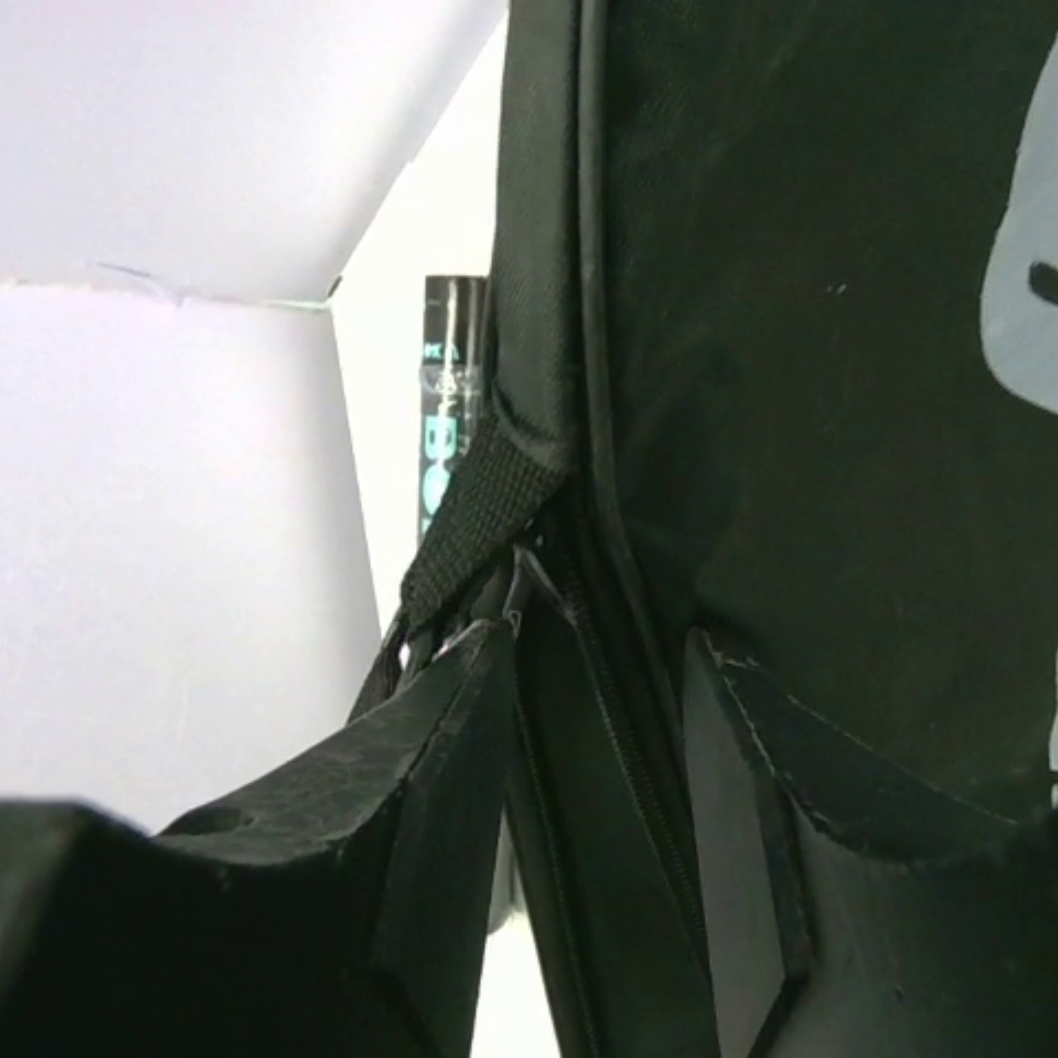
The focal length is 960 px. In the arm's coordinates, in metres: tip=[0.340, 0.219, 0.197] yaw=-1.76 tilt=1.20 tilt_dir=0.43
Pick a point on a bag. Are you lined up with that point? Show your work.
Bag: pixel (911, 236)
Spot straight below the gripper: (849, 621)
Gap right in the image ≈ 0.021 m
Gap up in the image ≈ 0.066 m
Image right, in the arm's axes = (cos(yaw), sin(yaw)) = (cos(-1.76), sin(-1.76)) = (-0.188, -0.982)
Image up, in the arm's axes = (-sin(yaw), cos(yaw)) = (0.982, -0.188)
Move = gap right * image right + gap up * image up = 0.021 * (-0.188, -0.982) + 0.066 * (0.982, -0.188) = (0.061, -0.033) m
Target = tip + move = (0.340, 0.219) + (0.061, -0.033) = (0.401, 0.186) m
Length of the move = sqrt(0.061^2 + (-0.033)^2) = 0.069 m
Lined up (within 0.02 m)? 0.069 >= 0.02, so no
